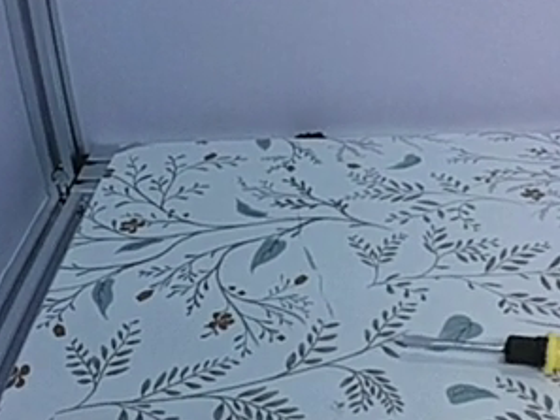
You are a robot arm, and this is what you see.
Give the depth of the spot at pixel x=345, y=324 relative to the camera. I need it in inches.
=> About 12.5 in
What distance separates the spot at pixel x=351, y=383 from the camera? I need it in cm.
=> About 28.5 cm
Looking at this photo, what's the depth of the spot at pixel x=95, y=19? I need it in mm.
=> About 458 mm
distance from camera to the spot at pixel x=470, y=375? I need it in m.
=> About 0.283 m
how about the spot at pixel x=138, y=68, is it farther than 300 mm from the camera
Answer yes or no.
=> Yes
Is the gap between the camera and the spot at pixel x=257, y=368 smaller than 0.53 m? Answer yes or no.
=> Yes
